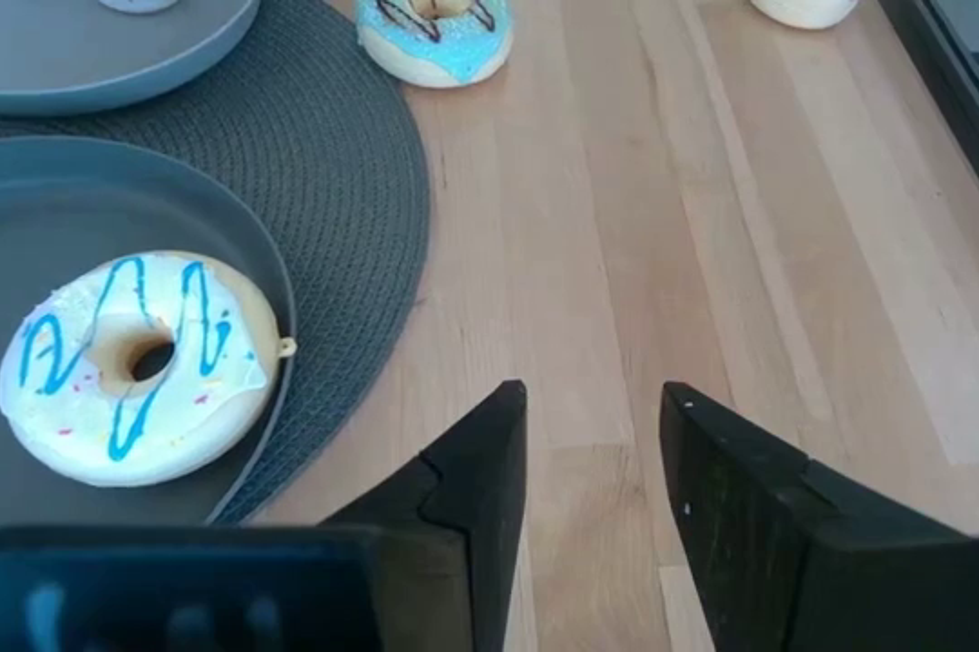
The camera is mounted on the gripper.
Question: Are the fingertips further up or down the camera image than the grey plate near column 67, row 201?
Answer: Down.

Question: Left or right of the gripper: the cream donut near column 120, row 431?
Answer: Left.

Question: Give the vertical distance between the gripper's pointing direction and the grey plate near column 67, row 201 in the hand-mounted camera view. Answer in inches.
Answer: 0.8 in up.

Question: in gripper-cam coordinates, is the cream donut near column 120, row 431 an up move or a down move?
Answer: Down.

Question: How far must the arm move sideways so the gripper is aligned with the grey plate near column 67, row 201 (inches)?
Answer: 8.1 in to the left.

